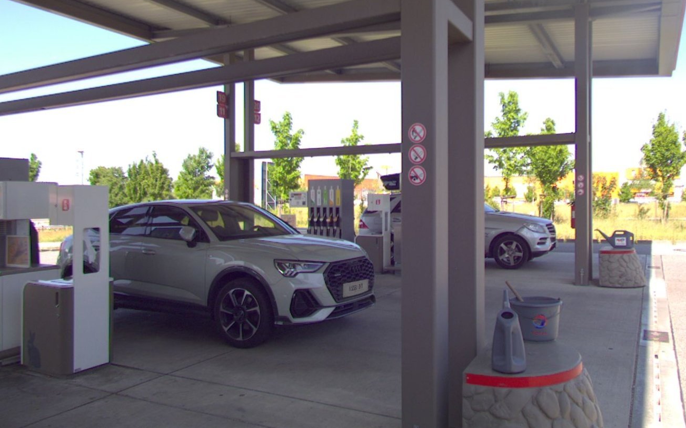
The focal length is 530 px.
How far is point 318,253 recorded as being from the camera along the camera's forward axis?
5484 mm

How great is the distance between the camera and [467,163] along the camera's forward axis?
32.6 m

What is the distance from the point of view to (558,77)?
46.1ft

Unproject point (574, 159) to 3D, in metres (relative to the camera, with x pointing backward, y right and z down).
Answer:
(-29.15, 13.21, -3.00)

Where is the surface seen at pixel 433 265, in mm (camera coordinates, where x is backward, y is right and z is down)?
(-10483, 1826, 1007)

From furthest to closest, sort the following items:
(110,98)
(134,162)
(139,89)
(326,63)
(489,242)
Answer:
(134,162) → (489,242) → (110,98) → (139,89) → (326,63)

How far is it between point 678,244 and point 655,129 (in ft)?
39.7

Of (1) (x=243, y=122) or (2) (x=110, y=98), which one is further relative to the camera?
(1) (x=243, y=122)

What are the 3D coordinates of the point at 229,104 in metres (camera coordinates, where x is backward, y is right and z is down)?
(-12.66, -2.71, -2.56)

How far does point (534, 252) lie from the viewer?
10.9 meters

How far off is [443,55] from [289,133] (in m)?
27.9

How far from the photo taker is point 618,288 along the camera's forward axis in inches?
321

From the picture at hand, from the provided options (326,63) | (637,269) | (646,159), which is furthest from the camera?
(646,159)

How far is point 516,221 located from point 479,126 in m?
13.9

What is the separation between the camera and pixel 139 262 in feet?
20.5

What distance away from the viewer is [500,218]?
11272 millimetres

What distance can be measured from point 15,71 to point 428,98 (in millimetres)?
3889

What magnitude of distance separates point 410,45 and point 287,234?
13.0ft

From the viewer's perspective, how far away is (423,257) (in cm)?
1033

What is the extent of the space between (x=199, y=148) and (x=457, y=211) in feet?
106

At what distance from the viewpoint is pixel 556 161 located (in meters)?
25.3

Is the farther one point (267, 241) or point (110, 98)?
point (267, 241)

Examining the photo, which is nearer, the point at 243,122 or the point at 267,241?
the point at 267,241
